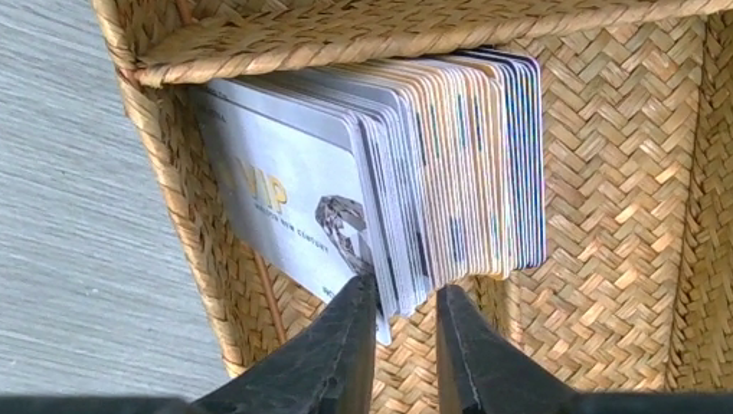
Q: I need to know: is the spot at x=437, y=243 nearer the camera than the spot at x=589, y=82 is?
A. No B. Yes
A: B
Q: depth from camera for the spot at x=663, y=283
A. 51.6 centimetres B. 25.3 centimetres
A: B
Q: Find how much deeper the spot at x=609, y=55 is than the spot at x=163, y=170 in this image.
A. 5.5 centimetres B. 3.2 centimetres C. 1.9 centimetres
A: A
